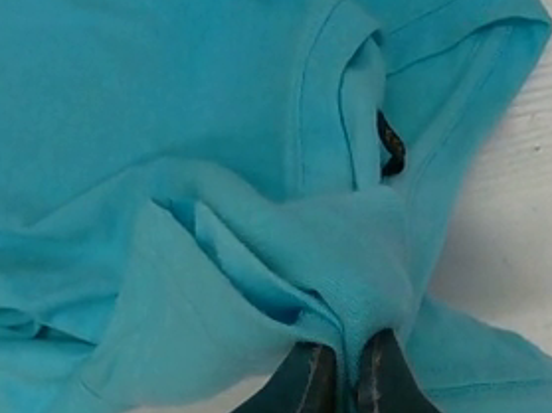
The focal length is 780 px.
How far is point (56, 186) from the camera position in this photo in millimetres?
331

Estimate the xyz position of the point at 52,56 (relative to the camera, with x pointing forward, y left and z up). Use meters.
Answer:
(0.334, 0.089, 0.060)

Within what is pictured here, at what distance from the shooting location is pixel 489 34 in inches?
11.30

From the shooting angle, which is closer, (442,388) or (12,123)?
(442,388)

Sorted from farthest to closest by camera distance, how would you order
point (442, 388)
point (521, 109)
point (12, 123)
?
point (12, 123) → point (521, 109) → point (442, 388)

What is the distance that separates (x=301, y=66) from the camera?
0.292 metres

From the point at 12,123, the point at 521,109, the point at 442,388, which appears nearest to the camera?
the point at 442,388

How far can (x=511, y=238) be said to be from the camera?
0.293m

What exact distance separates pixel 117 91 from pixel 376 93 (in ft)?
0.352

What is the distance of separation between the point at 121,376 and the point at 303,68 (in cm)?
12.9

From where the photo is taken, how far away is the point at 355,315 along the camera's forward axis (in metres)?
0.161

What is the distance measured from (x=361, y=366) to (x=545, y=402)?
108mm

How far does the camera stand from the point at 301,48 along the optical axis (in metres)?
0.294

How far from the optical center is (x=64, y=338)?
0.324 m

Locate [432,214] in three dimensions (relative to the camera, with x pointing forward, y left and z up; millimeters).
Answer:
(279, -57, -3)

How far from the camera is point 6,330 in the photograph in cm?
32.8

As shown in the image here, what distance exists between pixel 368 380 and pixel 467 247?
19.7cm

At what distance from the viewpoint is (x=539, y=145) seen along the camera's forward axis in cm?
29.1

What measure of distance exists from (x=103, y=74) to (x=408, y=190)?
13.6 cm

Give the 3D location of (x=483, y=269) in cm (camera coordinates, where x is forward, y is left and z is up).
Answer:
(29.6, -8.1, -2.5)

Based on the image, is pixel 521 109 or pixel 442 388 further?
pixel 521 109

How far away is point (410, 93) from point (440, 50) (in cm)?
2.0
